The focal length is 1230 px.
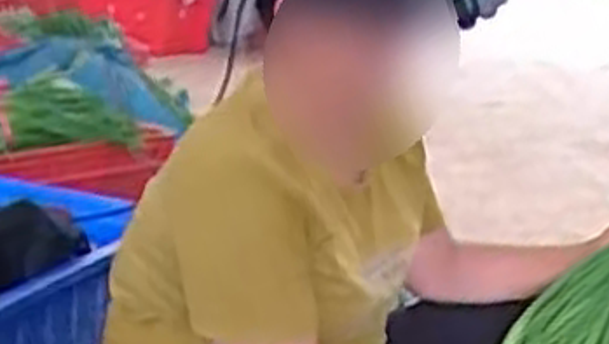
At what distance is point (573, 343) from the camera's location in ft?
4.68

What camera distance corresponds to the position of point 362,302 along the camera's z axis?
53.69 inches

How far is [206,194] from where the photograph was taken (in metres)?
1.34

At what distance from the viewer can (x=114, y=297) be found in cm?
148.4

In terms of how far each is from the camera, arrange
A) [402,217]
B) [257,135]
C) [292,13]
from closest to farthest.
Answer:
1. [257,135]
2. [402,217]
3. [292,13]

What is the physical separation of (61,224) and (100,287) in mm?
102

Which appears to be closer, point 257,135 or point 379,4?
point 257,135

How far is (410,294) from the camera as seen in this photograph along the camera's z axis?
1.62m

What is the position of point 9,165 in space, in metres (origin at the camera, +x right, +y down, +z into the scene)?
(-0.550, -0.013, 2.313)

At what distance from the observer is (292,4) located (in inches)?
64.07

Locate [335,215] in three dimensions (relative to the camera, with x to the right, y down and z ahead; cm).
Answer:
(3.4, 4.7, 131.5)

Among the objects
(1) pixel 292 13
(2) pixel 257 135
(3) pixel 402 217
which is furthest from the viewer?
(1) pixel 292 13

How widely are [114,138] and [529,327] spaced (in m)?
1.56

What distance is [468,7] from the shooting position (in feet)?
4.03

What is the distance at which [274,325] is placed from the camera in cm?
139.0

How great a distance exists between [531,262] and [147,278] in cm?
52.0

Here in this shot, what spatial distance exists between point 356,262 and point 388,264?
7.1 cm

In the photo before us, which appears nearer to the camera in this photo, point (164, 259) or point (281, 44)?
point (164, 259)

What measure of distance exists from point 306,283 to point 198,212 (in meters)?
0.14

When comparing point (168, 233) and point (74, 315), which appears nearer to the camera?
point (168, 233)

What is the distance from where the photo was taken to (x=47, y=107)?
2809mm

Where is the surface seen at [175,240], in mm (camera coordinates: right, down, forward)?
(-145, 77, 1389)

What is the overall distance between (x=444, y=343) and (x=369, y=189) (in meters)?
0.32
